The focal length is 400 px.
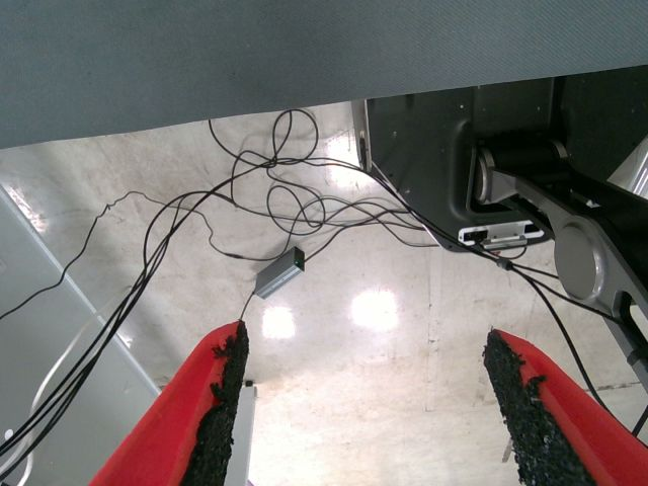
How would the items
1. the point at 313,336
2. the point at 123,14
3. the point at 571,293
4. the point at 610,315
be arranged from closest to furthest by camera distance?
the point at 123,14, the point at 610,315, the point at 571,293, the point at 313,336

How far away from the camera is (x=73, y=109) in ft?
0.604

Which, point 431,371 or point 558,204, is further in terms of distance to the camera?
point 431,371

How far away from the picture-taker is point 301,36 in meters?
0.169

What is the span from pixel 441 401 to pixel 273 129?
5.796ft

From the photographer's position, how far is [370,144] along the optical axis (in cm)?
84.2

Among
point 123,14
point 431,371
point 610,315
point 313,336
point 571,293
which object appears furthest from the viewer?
point 431,371

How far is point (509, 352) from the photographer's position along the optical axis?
0.086 metres

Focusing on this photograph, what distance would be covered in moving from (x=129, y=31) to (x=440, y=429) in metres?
2.653

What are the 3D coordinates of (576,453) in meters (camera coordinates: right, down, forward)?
(0.040, 0.034, 0.064)

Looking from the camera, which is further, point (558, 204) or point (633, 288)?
point (558, 204)

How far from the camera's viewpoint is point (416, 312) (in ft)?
5.430

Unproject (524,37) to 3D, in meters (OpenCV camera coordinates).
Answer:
(0.087, -0.093, 0.174)

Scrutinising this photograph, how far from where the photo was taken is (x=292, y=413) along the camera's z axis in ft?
7.210

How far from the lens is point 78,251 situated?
1366mm

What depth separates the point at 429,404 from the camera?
217.8cm

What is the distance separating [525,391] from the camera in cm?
7.7

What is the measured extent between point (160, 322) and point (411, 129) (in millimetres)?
1322

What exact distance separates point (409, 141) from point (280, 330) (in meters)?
1.122

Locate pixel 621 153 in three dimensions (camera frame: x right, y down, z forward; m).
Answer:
(0.644, -0.208, 0.864)

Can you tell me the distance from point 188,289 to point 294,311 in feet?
1.391

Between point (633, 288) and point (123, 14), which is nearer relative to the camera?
point (123, 14)

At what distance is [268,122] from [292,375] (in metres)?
1.293
